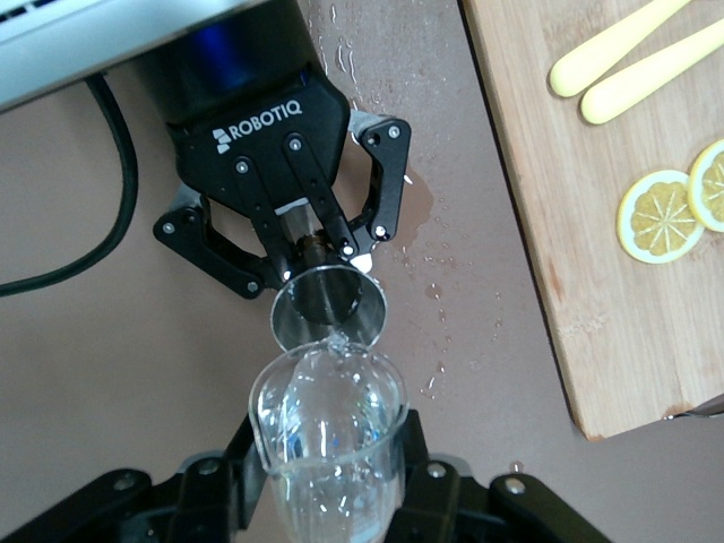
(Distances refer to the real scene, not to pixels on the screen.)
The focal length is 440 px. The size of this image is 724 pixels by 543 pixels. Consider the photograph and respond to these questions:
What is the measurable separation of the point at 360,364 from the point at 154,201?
19.4 centimetres

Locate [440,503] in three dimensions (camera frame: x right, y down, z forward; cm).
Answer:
(1.8, 5.4, 10.1)

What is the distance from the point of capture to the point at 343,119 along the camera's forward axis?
158 mm

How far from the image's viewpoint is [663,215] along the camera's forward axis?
274 mm

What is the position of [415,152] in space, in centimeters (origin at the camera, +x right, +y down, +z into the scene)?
(3.2, -7.7, 27.9)

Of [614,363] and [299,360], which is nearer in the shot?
[299,360]

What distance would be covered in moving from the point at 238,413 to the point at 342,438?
0.636 feet

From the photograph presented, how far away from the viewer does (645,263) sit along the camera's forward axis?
28.5 centimetres

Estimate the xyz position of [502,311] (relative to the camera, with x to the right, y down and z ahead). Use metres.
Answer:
(0.097, 0.027, 0.308)

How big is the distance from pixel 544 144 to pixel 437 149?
6.5 cm

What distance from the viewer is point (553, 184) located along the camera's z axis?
0.886ft

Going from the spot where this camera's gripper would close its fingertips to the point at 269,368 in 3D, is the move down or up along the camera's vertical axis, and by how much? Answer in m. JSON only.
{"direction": "up", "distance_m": 0.025}

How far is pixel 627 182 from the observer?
10.68 inches

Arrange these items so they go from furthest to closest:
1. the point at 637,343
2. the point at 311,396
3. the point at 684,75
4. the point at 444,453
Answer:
the point at 444,453, the point at 637,343, the point at 684,75, the point at 311,396

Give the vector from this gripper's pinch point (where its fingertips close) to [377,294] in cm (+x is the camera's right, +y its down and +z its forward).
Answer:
(1.6, -5.1, 1.1)

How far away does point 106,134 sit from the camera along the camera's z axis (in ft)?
0.88

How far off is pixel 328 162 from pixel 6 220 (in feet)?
0.80

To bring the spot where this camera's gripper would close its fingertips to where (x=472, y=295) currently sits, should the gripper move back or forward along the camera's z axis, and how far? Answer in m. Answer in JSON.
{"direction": "forward", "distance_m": 0.140}

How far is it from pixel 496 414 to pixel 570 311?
9.6 cm

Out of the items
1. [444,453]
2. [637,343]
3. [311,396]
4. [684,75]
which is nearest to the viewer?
[311,396]

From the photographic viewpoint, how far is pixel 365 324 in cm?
18.0

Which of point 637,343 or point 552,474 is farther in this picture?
point 552,474

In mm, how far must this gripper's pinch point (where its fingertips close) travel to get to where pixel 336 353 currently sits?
30

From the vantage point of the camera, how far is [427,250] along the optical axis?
0.29 meters

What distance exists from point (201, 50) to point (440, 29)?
0.18m

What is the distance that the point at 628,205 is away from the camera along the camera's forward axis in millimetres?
271

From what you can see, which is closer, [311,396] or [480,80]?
[311,396]
